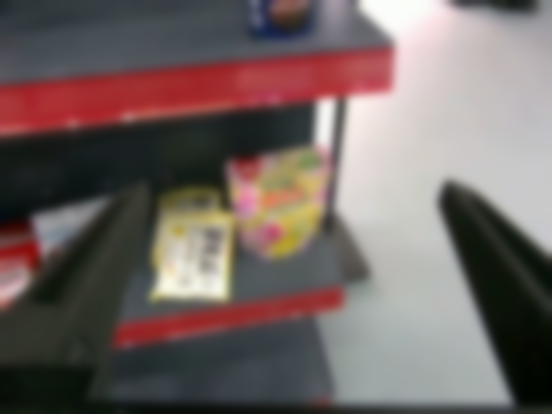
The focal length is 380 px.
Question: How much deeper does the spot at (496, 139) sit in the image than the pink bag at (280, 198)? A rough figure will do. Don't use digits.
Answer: Fifty-three inches

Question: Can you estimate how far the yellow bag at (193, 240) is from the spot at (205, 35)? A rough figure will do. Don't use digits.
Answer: Sixteen inches

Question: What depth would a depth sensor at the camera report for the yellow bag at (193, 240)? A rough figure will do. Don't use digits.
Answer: Twenty-eight inches

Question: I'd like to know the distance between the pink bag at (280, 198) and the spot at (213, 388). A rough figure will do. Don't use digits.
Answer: Twenty-three inches

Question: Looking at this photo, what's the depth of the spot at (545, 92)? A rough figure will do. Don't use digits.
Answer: Ninety inches

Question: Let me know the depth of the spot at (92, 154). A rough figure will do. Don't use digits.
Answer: Thirty inches

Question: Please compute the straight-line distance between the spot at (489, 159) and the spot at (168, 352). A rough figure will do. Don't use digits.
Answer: Sixty-eight inches

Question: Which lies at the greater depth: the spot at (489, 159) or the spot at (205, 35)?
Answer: The spot at (489, 159)

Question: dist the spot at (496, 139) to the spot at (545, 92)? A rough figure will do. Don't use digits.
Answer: Twenty-five inches

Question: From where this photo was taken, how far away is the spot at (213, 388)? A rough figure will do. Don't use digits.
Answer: Thirty-eight inches

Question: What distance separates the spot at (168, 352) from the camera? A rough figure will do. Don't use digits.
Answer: Forty inches

